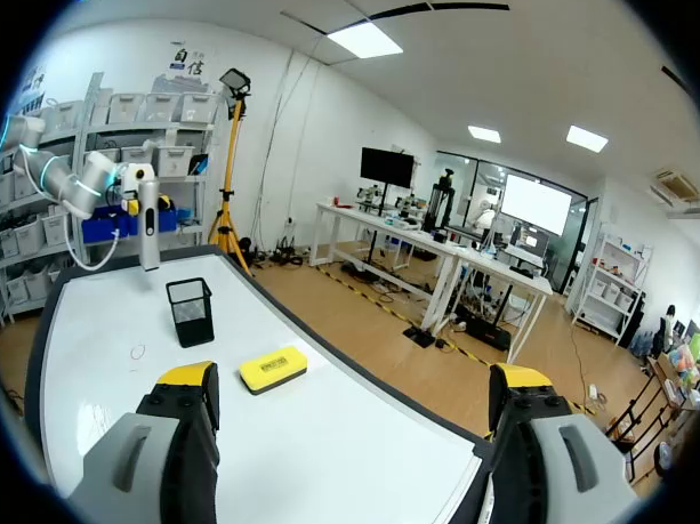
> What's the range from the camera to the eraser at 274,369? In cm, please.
32.9 centimetres
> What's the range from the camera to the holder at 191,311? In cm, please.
32.9 centimetres
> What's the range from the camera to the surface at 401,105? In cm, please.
357.5 centimetres
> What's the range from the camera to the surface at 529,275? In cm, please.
147.1 centimetres
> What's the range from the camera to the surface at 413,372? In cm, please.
144.6 centimetres
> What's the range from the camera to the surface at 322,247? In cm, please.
346.8 centimetres
